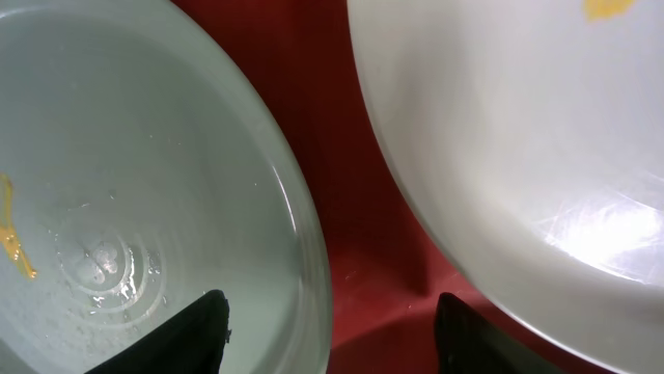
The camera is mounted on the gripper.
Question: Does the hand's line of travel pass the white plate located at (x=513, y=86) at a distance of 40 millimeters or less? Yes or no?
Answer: no

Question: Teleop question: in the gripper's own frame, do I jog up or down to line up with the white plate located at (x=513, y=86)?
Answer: up

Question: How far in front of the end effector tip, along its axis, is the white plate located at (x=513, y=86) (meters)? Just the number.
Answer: 0.014

